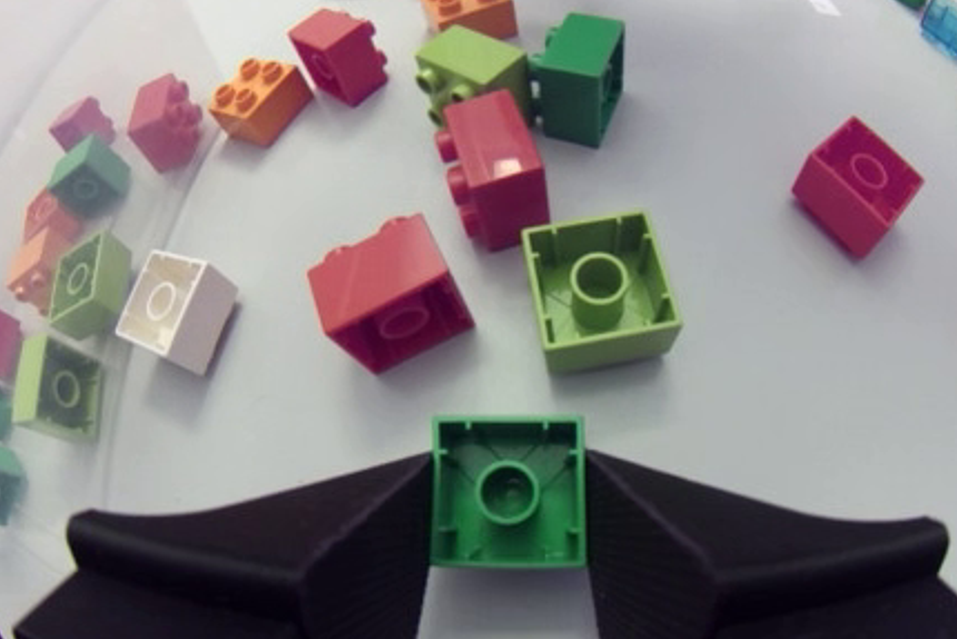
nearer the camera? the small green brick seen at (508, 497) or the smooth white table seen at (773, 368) the small green brick
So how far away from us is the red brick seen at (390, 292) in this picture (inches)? It's 4.3 inches away.
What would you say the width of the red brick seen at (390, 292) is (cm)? About 3.1 centimeters across.
